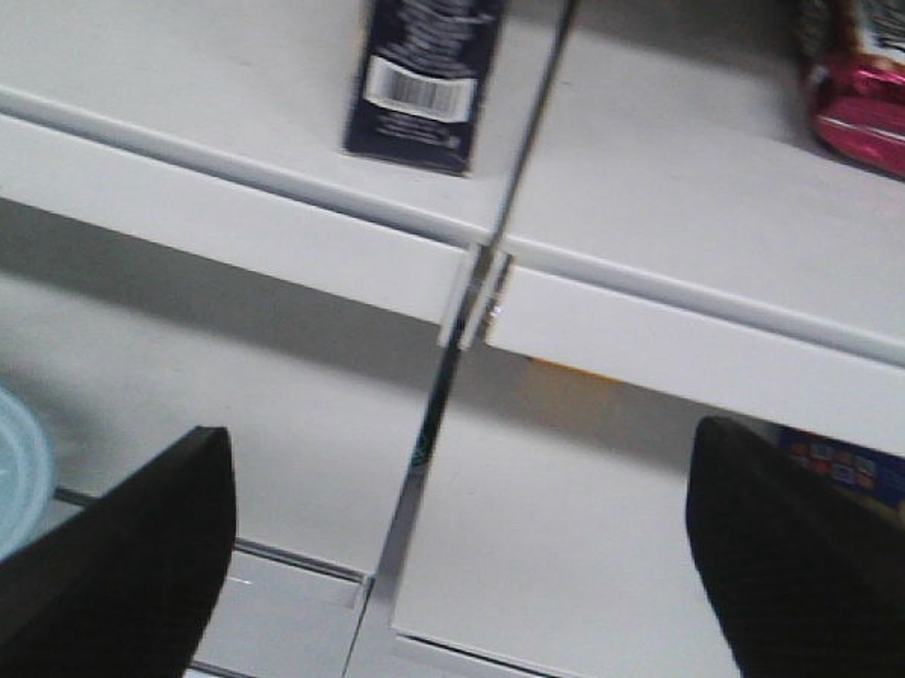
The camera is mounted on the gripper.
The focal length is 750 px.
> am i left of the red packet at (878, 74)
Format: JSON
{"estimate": true}
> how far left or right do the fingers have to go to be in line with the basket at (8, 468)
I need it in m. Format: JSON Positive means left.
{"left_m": 0.215}
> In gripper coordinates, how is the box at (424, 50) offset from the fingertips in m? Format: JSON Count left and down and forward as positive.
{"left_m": 0.009, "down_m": -0.058, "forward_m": 0.122}
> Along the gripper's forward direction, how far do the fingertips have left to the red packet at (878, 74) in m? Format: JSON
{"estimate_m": 0.163}
